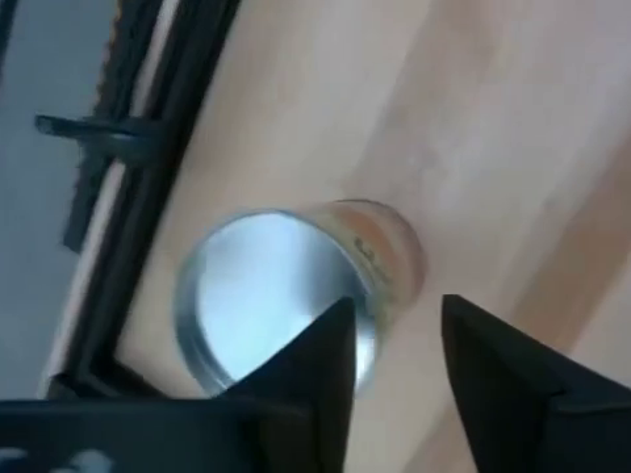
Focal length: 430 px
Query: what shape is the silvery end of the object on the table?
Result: round, like a circle
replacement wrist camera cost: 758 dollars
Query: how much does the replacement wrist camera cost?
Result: 758 dollars
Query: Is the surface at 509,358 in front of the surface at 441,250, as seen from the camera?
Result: Yes.
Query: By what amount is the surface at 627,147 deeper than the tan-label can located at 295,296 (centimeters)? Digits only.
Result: 4.4
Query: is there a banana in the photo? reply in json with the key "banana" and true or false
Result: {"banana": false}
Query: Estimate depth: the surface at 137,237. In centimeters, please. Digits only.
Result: 25.6
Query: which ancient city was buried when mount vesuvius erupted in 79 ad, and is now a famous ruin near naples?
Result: it was pompeii.
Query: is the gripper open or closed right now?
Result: it's open
